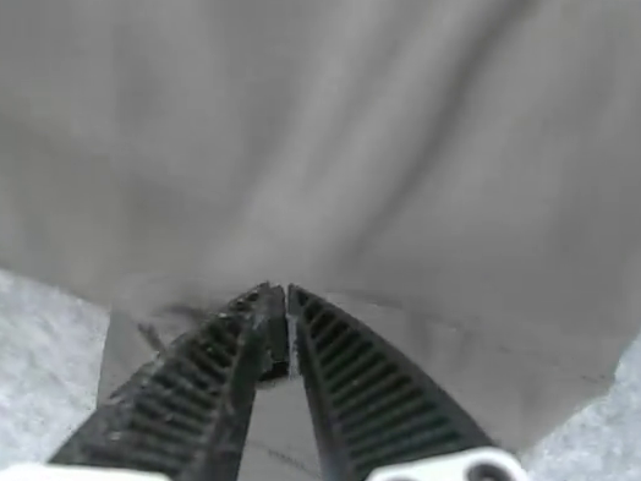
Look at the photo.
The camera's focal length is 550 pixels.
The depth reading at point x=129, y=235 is 0.16 m.
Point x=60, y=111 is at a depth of 0.14 m.
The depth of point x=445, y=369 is 0.16 m.
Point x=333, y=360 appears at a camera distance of 0.11 m.
